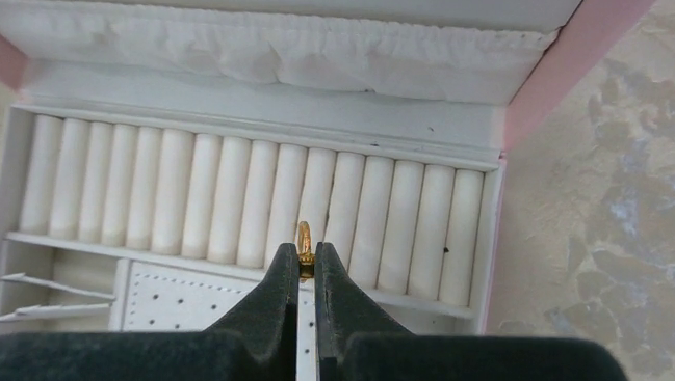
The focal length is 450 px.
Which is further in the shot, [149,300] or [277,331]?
[149,300]

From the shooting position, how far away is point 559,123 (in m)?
0.27

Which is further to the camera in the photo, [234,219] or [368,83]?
[234,219]

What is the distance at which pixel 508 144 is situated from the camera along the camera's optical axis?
184mm

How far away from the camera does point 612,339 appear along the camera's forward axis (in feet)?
0.84

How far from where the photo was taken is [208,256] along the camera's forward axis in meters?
0.20

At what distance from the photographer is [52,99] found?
20.5 cm

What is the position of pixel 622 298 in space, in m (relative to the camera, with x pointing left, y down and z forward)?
(-0.158, 0.060, 0.257)

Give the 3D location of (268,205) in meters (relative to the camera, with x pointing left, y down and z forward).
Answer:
(0.032, 0.007, 0.208)

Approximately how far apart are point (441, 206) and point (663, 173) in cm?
14.9

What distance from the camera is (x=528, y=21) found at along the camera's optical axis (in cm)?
13.7

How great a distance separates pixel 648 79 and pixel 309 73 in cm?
20.6

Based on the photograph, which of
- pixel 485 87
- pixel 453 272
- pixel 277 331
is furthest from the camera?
pixel 453 272

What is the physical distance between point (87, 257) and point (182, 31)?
123 millimetres

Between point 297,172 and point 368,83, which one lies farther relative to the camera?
point 297,172

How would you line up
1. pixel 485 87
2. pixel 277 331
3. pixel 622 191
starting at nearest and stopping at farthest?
pixel 277 331 < pixel 485 87 < pixel 622 191

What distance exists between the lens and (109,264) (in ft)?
0.69

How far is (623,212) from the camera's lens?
0.26m

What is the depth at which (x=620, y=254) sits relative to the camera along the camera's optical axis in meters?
0.26

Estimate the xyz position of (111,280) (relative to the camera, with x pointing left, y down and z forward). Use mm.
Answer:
(108, 43, 207)

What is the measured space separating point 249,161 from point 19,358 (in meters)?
0.18

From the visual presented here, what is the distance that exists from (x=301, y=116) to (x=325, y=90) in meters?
0.01

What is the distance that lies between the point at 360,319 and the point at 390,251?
4.68 inches
